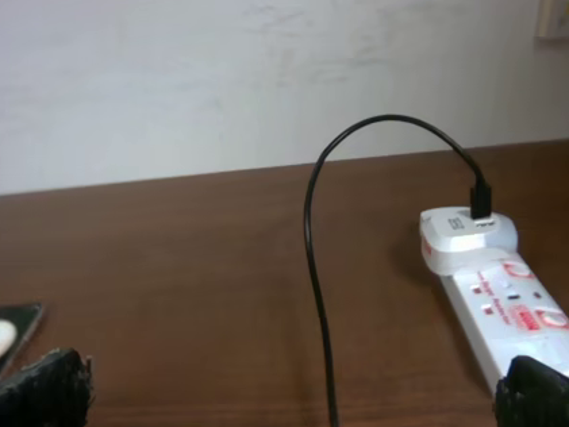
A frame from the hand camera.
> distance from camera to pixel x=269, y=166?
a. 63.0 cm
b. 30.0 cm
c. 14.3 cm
a.
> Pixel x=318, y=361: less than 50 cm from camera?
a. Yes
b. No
a.
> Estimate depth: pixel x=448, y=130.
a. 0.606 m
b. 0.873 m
a.
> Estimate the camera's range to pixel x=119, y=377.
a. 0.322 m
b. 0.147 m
a.
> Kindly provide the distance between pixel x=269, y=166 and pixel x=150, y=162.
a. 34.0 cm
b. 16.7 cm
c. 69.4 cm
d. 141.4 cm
b.
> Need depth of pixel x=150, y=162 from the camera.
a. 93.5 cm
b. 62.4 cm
b.
